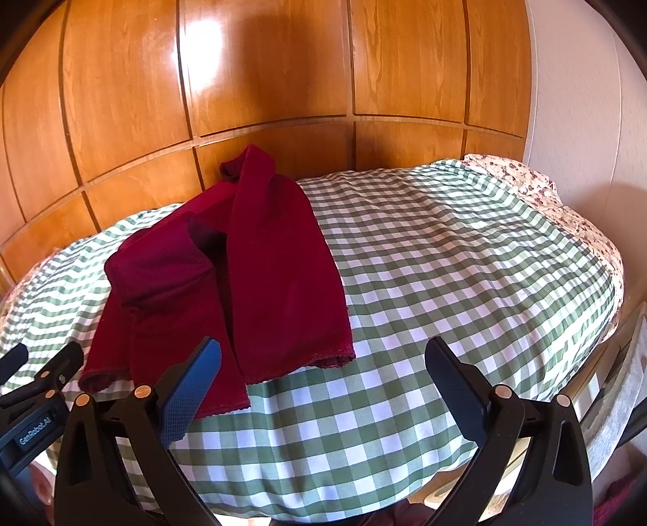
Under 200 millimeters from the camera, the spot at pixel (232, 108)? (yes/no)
No
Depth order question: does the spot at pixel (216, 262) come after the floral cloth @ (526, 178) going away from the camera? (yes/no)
No
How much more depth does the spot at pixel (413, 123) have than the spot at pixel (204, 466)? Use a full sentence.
The depth gap between the spot at pixel (204, 466) and the farther spot at pixel (413, 123) is 458 millimeters.
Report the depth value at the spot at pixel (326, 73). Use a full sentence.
The spot at pixel (326, 73) lies at roughly 464 millimeters from the camera.
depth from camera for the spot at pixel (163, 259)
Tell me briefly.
The depth of the spot at pixel (163, 259) is 220 millimeters.
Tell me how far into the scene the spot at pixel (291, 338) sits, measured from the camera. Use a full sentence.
Seen from the camera, the spot at pixel (291, 338) lies at a depth of 179 millimeters.
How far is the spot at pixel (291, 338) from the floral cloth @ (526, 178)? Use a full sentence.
The spot at pixel (291, 338) and the floral cloth @ (526, 178) sit about 828 millimeters from each other.
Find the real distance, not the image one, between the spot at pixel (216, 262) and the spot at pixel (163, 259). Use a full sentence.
distance from the spot at pixel (216, 262) to the spot at pixel (163, 259) is roughly 62 millimeters
